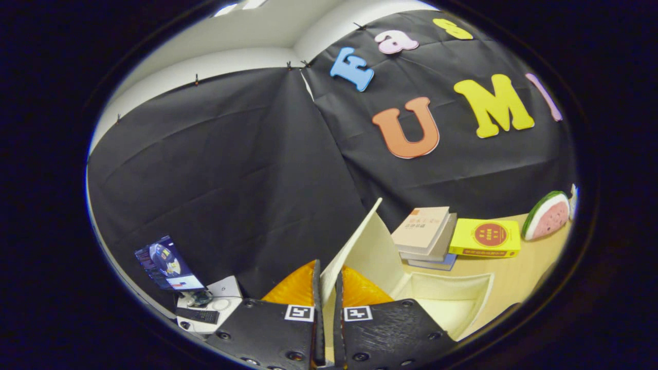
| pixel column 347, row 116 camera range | 34.9 in |
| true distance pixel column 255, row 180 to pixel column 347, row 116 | 25.5 in |
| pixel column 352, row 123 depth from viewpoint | 34.9 in |
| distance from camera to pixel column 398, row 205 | 35.9 in |
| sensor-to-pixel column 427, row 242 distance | 17.0 in |
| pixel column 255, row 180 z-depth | 29.8 in |
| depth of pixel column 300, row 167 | 34.2 in |
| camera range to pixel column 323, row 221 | 36.0 in |
